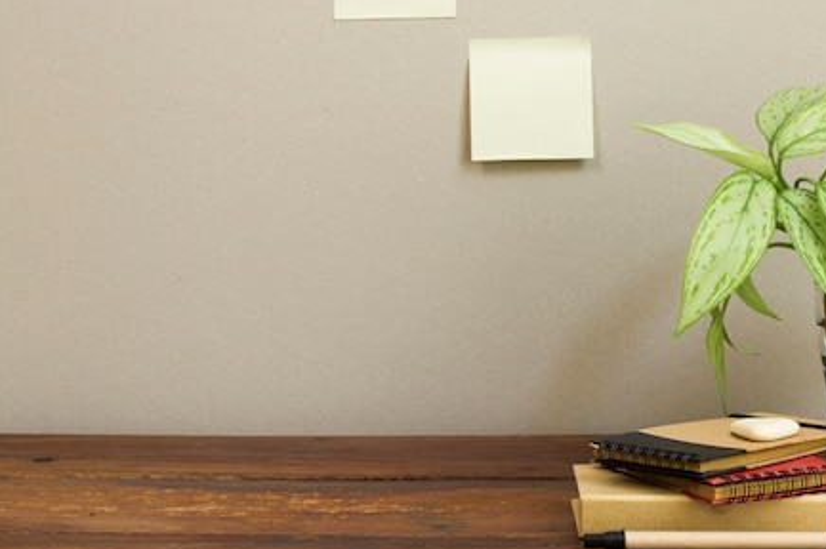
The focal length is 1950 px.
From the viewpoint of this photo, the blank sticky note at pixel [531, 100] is 1270 mm away.
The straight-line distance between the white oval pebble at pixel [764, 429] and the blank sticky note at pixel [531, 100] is 318 mm.
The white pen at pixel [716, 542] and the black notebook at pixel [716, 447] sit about 54 mm from each other.
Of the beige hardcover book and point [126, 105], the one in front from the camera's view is the beige hardcover book.
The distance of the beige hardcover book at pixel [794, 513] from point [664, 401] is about 270 mm.
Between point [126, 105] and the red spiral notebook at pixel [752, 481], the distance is 516 mm.
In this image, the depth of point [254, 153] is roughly 1284 mm.
